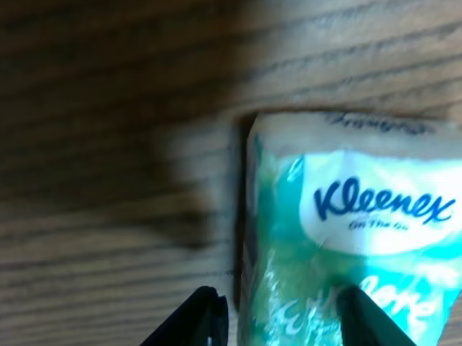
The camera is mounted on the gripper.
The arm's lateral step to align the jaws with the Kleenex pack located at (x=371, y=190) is 2 cm right.
